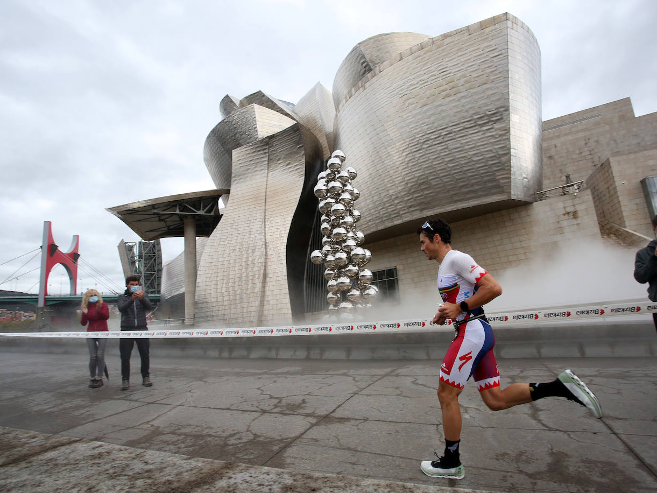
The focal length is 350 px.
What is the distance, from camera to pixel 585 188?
15524 millimetres

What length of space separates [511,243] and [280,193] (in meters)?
8.46

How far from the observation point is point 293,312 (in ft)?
39.8

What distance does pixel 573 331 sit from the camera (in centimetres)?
425

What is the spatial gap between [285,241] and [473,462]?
10902mm

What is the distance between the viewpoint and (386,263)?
48.2 ft

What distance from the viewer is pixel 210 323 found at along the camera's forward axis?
1218 cm

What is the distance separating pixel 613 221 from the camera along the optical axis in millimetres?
13215

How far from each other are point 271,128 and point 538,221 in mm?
11135

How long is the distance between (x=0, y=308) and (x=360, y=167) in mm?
55736

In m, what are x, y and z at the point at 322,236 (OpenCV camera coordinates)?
(-0.26, -0.47, 15.54)

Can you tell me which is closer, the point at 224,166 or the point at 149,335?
the point at 149,335

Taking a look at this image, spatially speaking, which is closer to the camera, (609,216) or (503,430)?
(503,430)

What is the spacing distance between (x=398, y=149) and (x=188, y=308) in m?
12.2

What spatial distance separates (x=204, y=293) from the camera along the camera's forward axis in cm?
1253

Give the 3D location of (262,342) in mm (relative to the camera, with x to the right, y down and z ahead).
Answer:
(-1197, 1740, 6347)

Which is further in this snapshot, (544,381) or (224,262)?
(224,262)

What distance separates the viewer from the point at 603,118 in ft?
56.8

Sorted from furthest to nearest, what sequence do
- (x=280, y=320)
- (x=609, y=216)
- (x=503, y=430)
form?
(x=609, y=216), (x=280, y=320), (x=503, y=430)

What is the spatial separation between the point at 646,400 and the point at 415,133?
10.5 meters

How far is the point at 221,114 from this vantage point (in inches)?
852

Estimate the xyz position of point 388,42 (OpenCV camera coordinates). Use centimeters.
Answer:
(261, -879, 1494)

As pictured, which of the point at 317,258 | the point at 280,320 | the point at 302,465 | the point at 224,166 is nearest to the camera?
the point at 302,465
